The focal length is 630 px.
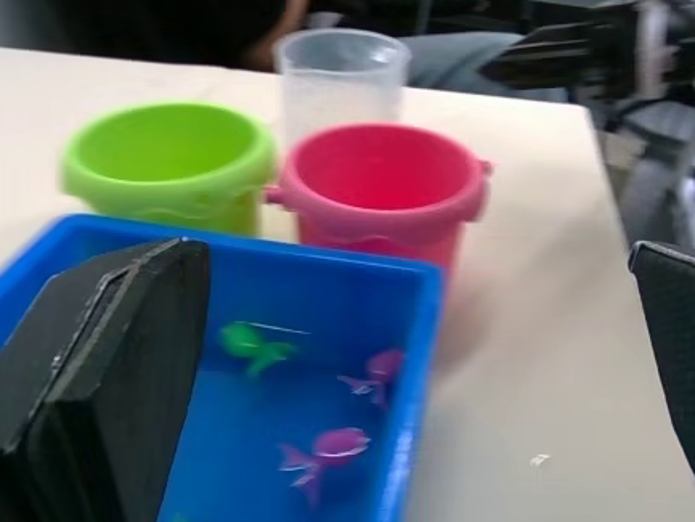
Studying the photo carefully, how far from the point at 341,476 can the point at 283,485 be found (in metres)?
0.025

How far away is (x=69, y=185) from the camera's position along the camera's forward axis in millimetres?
346

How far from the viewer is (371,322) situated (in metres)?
0.302

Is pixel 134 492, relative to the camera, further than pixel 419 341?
No

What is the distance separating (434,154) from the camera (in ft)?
1.222

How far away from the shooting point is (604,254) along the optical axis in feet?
1.357

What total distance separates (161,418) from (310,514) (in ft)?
0.629

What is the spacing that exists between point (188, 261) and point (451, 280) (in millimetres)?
328

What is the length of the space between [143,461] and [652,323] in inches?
2.85

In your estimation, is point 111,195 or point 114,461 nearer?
point 114,461

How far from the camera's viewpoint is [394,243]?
12.19 inches

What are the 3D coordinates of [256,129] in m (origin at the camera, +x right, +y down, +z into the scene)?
(-0.053, -0.076, 0.378)

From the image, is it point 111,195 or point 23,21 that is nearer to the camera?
point 111,195

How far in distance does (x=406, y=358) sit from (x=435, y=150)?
170mm

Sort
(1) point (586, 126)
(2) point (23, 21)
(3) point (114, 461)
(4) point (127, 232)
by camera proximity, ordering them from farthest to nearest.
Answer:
(2) point (23, 21), (1) point (586, 126), (4) point (127, 232), (3) point (114, 461)

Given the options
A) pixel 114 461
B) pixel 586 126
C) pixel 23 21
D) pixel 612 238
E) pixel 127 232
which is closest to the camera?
pixel 114 461

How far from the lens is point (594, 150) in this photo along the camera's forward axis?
0.542m

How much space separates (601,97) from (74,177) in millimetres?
313

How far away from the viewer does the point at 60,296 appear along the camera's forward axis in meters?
0.070

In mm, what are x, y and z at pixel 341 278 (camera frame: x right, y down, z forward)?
(-3, 9, 296)

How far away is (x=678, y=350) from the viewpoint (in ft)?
0.271

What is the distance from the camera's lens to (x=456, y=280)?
1.328 ft

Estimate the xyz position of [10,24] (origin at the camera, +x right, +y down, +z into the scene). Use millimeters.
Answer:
(-474, -332, 934)
